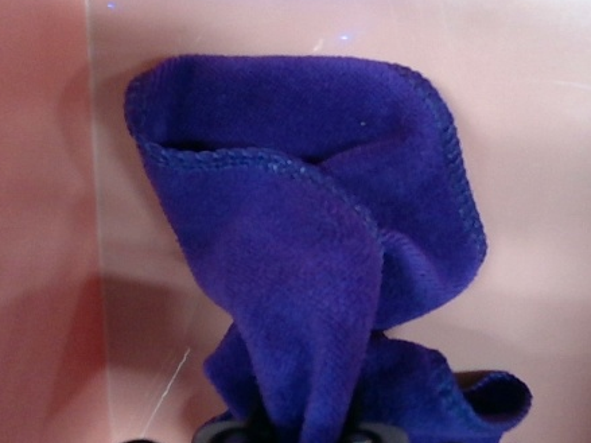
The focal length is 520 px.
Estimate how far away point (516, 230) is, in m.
0.171
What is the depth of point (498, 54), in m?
0.150
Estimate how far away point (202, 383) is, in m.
0.192
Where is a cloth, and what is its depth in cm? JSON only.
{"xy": [307, 177], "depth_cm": 13.2}
